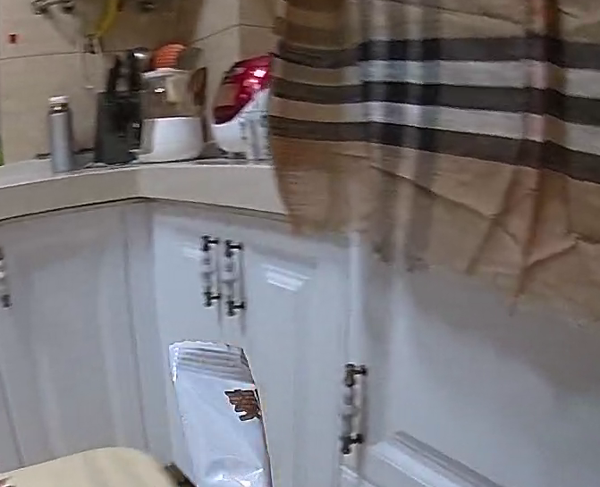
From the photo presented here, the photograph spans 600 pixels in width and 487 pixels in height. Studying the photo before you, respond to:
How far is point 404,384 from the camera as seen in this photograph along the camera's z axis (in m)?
0.60

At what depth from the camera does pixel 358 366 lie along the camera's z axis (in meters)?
0.64

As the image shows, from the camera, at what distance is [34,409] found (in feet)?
3.31

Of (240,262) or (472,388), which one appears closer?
(472,388)

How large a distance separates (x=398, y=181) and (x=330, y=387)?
0.33m

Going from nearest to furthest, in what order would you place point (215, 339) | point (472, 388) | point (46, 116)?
point (472, 388) < point (215, 339) < point (46, 116)

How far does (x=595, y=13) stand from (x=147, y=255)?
38.40 inches

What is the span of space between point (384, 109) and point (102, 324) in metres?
0.81

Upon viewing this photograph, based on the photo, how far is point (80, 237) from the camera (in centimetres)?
103.6

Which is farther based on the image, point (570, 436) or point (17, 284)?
point (17, 284)

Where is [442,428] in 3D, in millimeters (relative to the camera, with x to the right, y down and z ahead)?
(157, 193, 556)

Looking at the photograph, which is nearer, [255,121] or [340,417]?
[340,417]

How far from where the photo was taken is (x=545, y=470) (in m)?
0.45

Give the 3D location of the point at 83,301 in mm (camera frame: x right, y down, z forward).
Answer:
(-438, 105, 1054)

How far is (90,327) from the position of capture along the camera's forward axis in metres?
1.07

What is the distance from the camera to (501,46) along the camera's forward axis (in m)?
0.39

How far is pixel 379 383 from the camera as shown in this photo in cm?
63.1

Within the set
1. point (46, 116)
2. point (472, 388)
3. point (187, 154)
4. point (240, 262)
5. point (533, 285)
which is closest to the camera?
point (533, 285)

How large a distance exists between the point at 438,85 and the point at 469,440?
0.35m

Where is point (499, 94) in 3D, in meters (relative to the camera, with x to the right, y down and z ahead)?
(0.154, -0.124, 0.402)

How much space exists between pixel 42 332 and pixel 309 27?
80.1 cm

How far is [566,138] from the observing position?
36.8 centimetres

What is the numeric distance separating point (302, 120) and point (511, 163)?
23.3 cm
